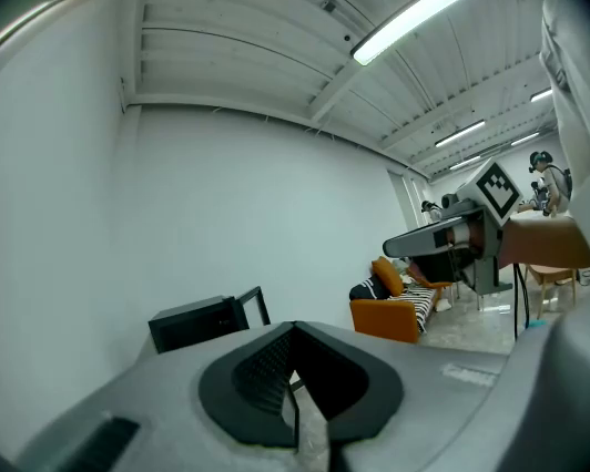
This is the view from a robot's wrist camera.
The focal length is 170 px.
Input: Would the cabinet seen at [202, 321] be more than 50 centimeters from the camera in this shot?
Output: yes
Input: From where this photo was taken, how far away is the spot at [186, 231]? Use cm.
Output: approx. 100.6 centimeters
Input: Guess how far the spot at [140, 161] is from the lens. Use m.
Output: approx. 0.896 meters
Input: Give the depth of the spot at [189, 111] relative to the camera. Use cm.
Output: approx. 118.3 centimeters
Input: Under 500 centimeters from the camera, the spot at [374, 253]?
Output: yes
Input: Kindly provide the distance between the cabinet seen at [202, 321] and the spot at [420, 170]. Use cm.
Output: approx. 638.9 centimeters
